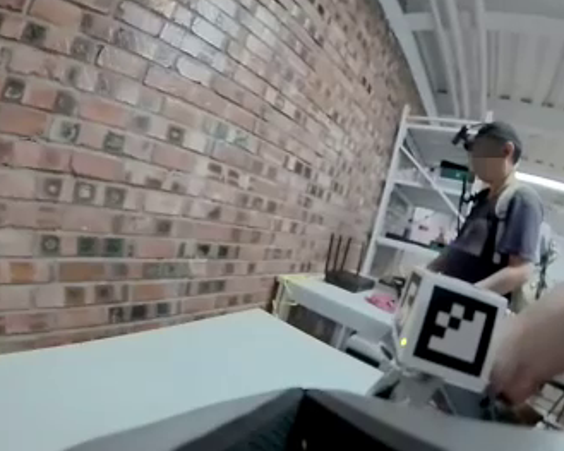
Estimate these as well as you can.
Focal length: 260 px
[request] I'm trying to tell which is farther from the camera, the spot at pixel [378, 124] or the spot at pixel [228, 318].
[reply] spot at pixel [378, 124]
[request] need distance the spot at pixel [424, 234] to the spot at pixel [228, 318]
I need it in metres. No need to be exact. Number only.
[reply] 2.1
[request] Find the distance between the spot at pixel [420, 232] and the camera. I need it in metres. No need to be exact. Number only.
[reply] 2.2
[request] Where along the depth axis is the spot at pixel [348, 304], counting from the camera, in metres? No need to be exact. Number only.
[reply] 0.9
